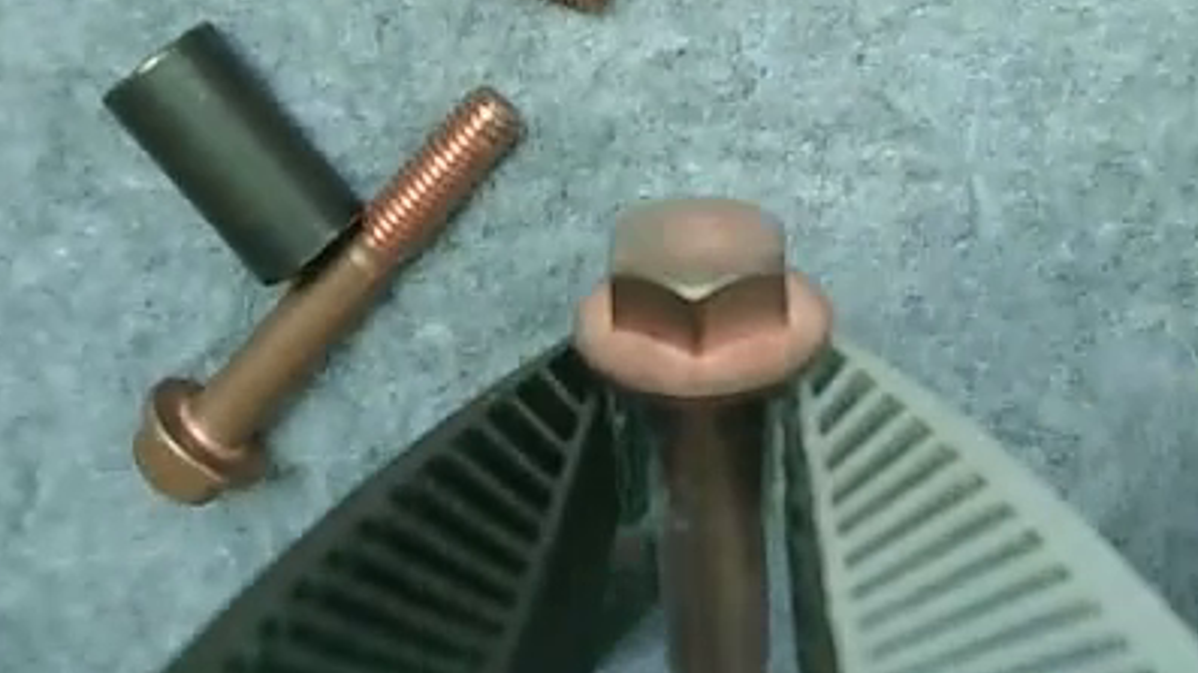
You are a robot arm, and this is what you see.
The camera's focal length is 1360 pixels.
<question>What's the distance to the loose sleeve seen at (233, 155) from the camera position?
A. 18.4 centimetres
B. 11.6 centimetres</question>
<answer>A.</answer>
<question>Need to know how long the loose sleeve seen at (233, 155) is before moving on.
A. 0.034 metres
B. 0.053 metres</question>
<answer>A.</answer>
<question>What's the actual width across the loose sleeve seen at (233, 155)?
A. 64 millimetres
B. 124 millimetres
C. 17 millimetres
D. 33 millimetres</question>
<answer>C.</answer>
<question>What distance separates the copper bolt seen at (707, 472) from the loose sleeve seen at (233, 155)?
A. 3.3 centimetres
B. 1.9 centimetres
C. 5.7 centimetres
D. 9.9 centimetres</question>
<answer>D.</answer>
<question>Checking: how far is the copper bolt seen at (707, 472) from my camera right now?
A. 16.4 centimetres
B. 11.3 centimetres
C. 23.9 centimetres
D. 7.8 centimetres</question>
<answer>B.</answer>
